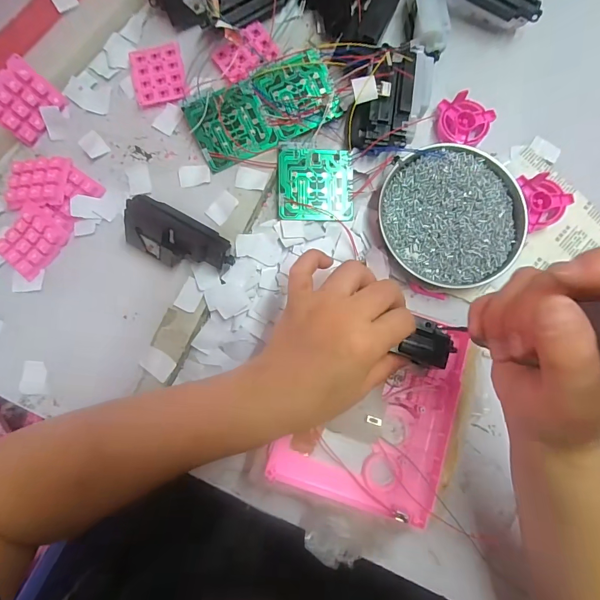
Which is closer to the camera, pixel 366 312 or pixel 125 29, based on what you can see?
pixel 366 312

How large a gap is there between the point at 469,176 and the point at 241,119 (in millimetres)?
223

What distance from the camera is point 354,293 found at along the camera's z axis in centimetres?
26.3

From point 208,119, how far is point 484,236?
0.28 metres

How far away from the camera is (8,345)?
0.34m

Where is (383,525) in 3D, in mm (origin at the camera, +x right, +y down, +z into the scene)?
(68, 183, 301)

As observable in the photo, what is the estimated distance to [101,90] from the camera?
368 mm

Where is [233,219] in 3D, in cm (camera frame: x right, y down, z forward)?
(-6.2, -7.6, 35.0)

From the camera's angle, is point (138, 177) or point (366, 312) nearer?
point (366, 312)

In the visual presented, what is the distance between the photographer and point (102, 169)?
1.170 ft

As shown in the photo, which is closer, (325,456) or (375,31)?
(325,456)

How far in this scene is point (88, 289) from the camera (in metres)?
0.35

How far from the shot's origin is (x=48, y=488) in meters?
0.23

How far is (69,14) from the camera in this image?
36.0cm

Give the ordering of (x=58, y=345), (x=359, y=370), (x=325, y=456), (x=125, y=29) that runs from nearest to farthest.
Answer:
(x=359, y=370), (x=325, y=456), (x=58, y=345), (x=125, y=29)

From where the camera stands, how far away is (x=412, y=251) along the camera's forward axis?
35.8 centimetres

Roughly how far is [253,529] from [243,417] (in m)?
0.20

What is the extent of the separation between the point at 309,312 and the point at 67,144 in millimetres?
299

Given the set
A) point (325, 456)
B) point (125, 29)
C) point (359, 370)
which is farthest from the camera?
point (125, 29)

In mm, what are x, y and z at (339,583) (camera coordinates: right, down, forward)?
(39, 282, 369)

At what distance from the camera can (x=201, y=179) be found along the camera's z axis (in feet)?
1.17

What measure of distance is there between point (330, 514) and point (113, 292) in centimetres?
27.2

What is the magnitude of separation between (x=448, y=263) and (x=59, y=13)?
0.44 m
